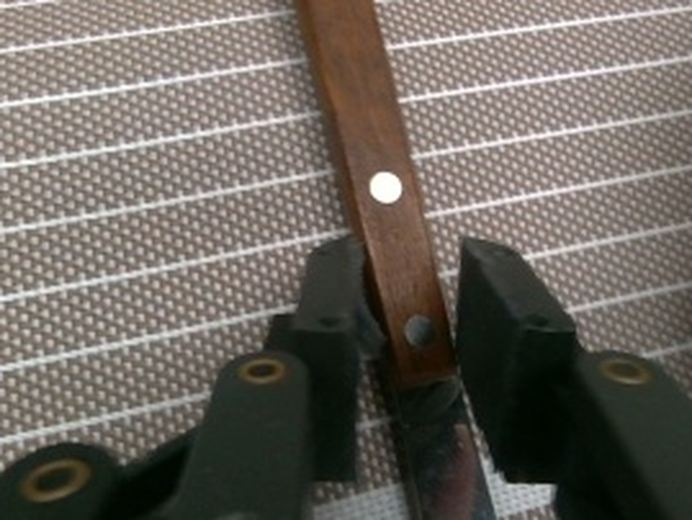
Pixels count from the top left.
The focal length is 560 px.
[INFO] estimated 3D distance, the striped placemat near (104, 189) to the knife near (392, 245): 6 centimeters.
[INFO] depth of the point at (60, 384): 10 centimeters.
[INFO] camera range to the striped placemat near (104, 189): 11 centimeters.
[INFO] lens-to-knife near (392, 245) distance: 10 centimeters.
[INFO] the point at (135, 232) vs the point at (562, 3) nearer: The point at (135, 232).
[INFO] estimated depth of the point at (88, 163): 11 centimeters.
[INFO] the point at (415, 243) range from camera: 10 centimeters.
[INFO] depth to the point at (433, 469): 10 centimeters.
